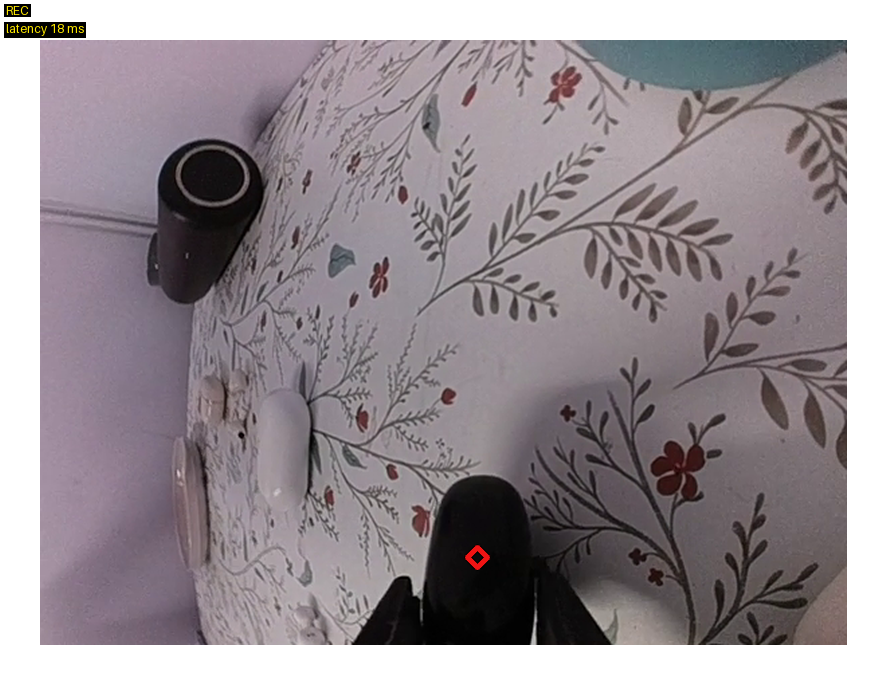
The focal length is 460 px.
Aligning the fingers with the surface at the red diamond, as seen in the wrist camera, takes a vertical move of 1.8 cm up.
